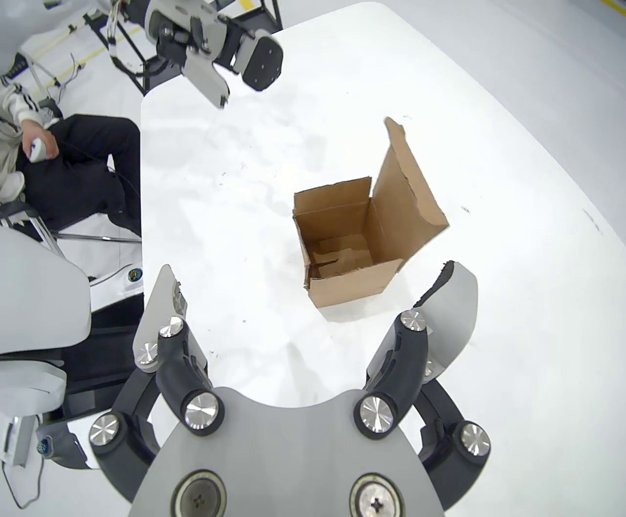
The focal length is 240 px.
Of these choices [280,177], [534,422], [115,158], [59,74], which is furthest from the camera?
[59,74]

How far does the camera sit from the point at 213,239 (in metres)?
0.347

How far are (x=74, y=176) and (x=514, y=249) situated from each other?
1030 millimetres

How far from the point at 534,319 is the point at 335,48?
1.840 feet

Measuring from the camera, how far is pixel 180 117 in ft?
1.542

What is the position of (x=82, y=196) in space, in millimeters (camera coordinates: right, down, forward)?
(-649, -176, 694)

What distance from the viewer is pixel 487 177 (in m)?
0.288

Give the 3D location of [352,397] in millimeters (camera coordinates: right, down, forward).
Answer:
(15, 39, 62)

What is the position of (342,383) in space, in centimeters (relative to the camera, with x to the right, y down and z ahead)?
(4.9, 13.8, 24.7)

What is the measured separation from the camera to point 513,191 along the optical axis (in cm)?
27.4

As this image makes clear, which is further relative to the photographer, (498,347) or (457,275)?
(498,347)

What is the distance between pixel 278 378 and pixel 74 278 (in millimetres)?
371

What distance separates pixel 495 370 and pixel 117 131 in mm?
1099

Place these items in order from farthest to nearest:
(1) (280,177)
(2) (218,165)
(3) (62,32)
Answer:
(3) (62,32) → (2) (218,165) → (1) (280,177)

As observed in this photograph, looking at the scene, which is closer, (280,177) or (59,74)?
(280,177)

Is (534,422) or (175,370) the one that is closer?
(175,370)

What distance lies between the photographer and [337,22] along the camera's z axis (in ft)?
1.565

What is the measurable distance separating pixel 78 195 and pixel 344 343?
2.859ft

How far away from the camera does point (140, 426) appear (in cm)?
7.1

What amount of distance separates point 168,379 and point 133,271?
0.825 m

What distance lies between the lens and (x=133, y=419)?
0.232 feet

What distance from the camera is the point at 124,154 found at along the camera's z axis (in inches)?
31.45

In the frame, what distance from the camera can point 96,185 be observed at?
710 millimetres
